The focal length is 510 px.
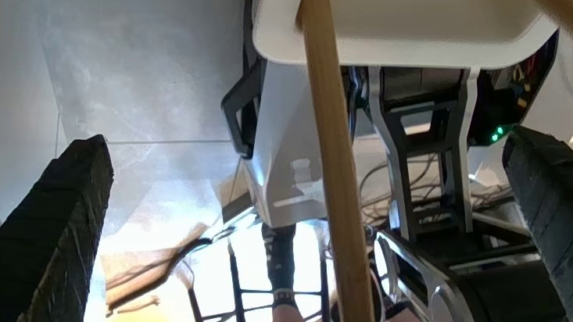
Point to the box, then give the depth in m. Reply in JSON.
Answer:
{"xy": [388, 4], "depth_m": 0.128}

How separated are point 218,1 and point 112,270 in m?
1.022

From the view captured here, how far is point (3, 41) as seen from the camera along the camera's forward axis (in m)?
0.532

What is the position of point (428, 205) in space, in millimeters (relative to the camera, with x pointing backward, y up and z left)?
(-815, -72, -225)

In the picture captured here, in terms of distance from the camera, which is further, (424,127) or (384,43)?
(424,127)

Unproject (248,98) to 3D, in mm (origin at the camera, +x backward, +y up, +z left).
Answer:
(-671, 82, 50)

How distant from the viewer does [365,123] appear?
2.899 feet

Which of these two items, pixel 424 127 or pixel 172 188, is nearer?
pixel 424 127

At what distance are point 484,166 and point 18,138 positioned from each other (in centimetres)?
72.0

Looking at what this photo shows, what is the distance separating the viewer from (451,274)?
53.9 cm

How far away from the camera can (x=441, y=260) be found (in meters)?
0.601

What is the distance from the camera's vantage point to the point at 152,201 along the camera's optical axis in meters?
1.234

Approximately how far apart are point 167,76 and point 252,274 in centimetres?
83.3

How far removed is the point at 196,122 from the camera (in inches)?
40.05

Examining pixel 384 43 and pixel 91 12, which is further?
pixel 91 12

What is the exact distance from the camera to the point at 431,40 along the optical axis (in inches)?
5.02

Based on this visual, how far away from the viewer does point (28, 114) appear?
618 mm

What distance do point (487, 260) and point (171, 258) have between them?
1089 mm
